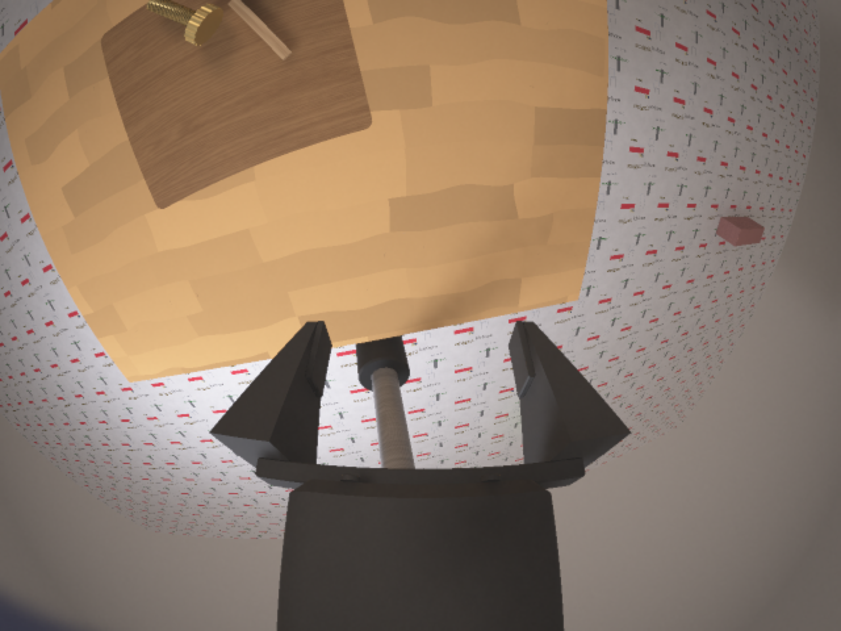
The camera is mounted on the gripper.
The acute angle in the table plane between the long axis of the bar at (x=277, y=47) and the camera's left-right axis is 55°.
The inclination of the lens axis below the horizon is 51°.
